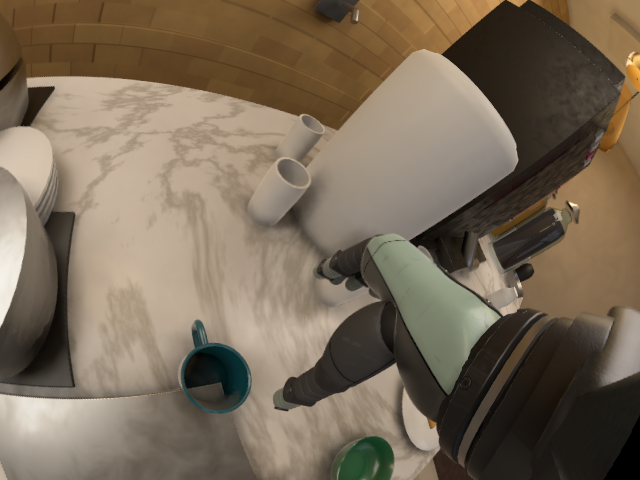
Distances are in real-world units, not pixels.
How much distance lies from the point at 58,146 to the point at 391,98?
65.2cm

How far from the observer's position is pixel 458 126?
292 mm

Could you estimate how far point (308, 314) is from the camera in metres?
0.465

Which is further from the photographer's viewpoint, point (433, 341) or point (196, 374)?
point (196, 374)

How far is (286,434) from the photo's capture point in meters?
0.318

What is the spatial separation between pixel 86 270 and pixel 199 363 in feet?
0.749

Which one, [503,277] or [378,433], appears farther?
[503,277]

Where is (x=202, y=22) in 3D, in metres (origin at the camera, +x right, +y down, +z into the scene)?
(-0.598, -1.107, 0.814)

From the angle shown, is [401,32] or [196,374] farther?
[401,32]

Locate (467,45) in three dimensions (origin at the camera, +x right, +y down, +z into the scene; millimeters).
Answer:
(552, -728, 608)

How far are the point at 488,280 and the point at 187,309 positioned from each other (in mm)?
1561

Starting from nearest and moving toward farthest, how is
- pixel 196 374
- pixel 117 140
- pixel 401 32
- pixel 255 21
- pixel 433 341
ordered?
pixel 433 341
pixel 196 374
pixel 117 140
pixel 255 21
pixel 401 32

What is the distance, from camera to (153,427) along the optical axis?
0.665 ft

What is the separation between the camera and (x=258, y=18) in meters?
0.905

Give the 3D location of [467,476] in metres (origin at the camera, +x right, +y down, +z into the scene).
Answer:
(1.612, 2.584, 1.461)

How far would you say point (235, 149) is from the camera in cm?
56.1

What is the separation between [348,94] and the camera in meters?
1.585

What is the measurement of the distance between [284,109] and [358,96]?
1.839 feet

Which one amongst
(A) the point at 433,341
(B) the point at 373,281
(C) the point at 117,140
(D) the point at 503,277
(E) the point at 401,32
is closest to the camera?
(A) the point at 433,341

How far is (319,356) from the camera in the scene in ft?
1.416

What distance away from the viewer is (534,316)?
52 millimetres

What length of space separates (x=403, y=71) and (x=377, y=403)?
0.644m

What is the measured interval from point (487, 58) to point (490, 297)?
3.693ft
